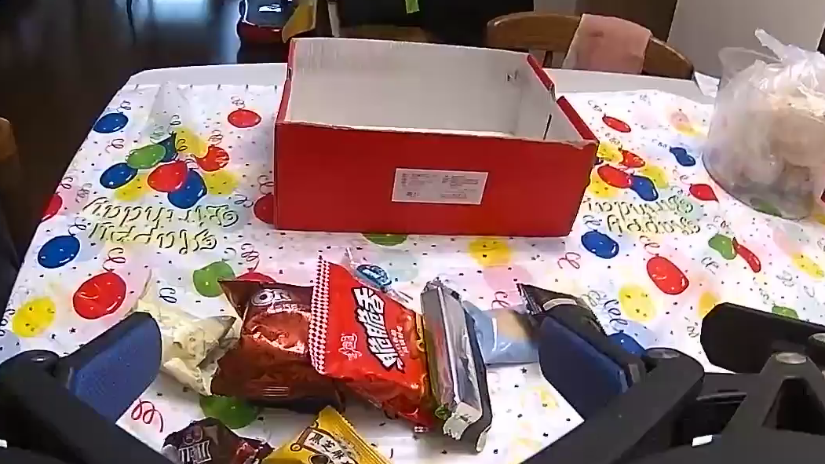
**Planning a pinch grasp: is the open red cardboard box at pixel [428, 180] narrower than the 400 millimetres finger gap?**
Yes.

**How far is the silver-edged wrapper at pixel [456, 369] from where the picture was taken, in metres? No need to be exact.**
0.35 metres.

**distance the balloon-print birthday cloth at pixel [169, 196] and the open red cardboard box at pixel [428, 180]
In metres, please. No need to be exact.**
0.25 metres.

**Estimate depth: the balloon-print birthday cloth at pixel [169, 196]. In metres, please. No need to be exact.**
0.56 metres.

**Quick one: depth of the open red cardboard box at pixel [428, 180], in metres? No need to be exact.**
0.50 metres.

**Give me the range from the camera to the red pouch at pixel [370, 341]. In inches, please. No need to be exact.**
14 inches.

